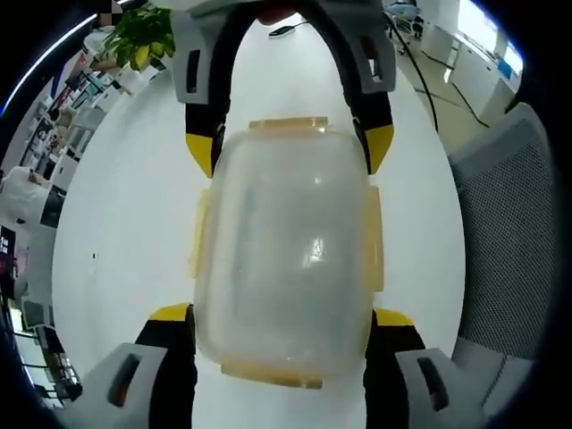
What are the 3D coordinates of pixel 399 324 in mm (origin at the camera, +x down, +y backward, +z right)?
(52, -72, 58)

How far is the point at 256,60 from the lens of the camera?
30.9 centimetres

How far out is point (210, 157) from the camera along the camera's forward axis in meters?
0.114

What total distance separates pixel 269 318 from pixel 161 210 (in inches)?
7.99

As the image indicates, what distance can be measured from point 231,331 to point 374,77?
0.185 metres

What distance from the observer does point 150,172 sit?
0.818 feet

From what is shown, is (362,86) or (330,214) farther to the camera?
(330,214)

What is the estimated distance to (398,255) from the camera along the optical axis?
0.516 ft

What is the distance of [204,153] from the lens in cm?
11.1

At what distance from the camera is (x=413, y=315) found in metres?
0.136

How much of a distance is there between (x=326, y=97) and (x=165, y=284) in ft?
1.094

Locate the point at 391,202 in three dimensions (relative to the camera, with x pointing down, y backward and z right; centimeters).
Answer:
(-1.9, -17.4, 11.1)

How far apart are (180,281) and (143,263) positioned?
7.5 cm

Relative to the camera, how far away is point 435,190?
0.168m

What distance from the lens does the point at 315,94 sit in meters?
0.237

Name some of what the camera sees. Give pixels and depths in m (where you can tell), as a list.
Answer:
- smooth white table (116, 232)
- plant (133, 40)
- mesh chair (509, 232)
- container (284, 246): 0.140 m

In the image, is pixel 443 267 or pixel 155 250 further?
pixel 155 250

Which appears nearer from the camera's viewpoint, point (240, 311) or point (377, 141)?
point (377, 141)
